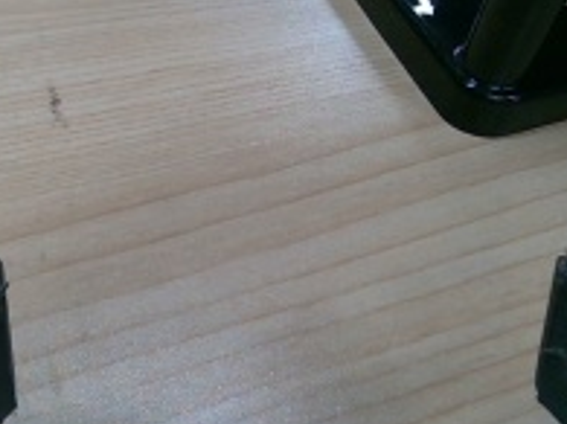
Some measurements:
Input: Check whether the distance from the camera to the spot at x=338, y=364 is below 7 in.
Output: Yes.
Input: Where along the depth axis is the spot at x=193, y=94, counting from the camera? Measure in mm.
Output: About 174 mm.
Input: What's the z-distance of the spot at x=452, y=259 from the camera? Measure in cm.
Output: About 14.9 cm.
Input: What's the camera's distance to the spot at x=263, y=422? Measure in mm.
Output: About 121 mm.
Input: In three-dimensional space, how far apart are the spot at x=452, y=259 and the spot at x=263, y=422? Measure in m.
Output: About 0.059 m.
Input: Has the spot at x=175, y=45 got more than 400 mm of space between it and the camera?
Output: No.
